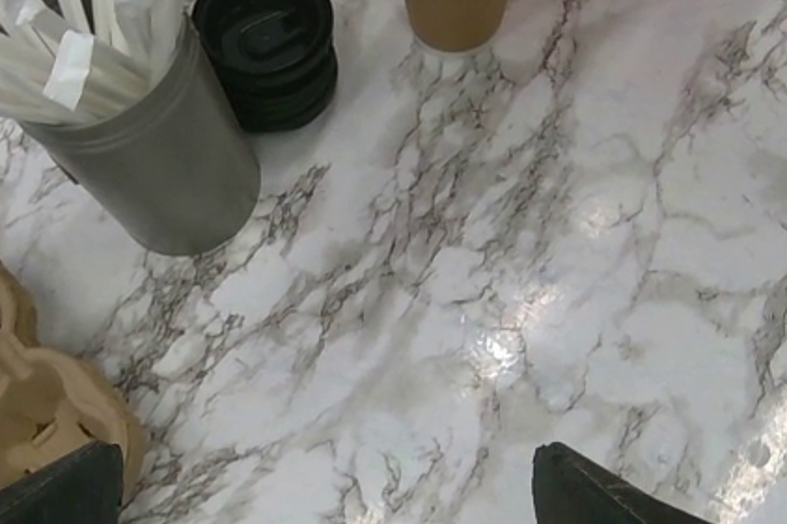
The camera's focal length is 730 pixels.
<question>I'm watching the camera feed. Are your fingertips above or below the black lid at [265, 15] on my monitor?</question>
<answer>below</answer>
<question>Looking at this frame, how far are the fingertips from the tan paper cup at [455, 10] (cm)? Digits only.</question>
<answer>41.2</answer>
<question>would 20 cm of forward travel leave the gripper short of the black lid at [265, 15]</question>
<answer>yes</answer>
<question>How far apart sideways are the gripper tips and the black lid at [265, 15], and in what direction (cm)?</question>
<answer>5.3 to the left</answer>
